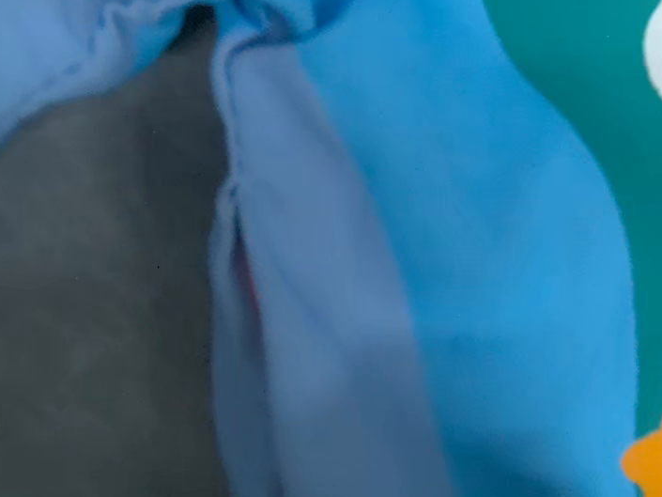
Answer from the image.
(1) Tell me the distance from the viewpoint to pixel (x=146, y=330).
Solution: 0.100 m
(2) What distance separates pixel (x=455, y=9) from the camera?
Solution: 0.100 m
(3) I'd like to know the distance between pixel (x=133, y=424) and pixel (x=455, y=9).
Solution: 0.078 m
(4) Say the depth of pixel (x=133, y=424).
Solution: 0.098 m
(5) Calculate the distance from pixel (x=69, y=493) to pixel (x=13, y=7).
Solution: 0.064 m
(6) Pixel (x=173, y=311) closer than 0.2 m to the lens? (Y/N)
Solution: Y
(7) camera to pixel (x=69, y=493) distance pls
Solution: 0.096 m
